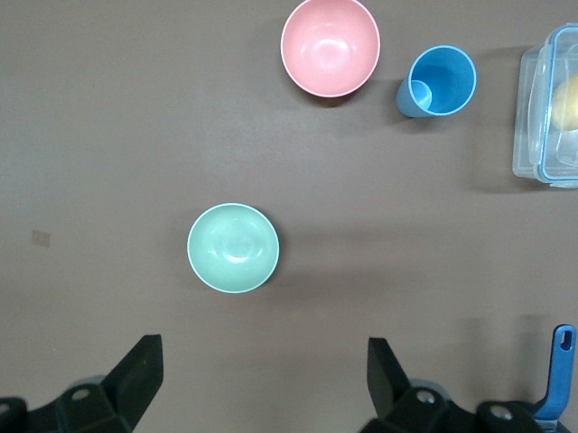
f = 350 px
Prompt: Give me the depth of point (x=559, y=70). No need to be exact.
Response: That's 483 mm.

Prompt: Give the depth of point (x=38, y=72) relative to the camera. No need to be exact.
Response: I'd say 536 mm.

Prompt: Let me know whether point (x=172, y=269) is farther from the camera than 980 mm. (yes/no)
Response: No.

